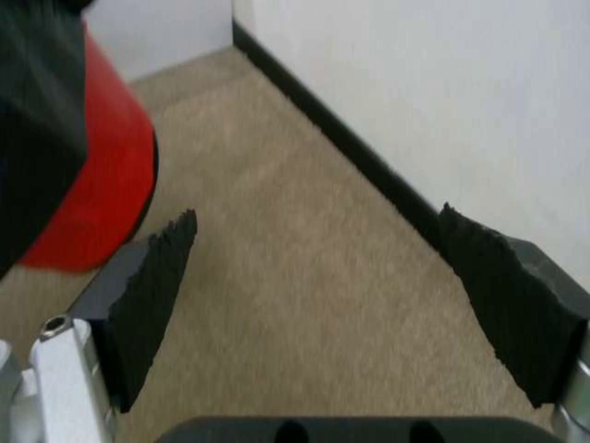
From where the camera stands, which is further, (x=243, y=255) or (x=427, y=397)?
(x=243, y=255)

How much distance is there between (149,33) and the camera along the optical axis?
668mm

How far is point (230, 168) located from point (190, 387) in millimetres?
317

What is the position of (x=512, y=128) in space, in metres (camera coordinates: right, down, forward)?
(0.286, -0.094, 0.387)

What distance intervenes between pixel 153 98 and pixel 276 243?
411 mm

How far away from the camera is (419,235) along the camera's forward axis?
0.555m

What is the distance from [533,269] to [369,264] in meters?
0.439

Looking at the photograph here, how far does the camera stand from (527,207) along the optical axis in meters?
0.405

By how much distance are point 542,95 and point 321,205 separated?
1.115 ft

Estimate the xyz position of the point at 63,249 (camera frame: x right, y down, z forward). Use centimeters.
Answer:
(-21.5, 1.7, 27.6)

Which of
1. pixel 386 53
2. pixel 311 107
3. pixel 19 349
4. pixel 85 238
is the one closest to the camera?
pixel 85 238

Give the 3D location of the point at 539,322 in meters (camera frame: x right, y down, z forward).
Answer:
(0.065, 0.019, 0.078)

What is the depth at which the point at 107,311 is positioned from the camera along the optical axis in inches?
2.81

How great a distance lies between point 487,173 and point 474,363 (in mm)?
212

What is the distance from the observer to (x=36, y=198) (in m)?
0.191

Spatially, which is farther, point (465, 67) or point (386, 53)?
point (386, 53)

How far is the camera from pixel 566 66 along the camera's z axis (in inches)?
12.90

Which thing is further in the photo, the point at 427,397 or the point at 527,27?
the point at 427,397

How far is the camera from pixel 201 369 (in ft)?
1.325

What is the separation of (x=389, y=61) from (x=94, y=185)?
0.443m

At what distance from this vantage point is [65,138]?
193 mm

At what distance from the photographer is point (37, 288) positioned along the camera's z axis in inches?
17.22

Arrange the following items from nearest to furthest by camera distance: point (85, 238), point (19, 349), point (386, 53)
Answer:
point (85, 238), point (19, 349), point (386, 53)
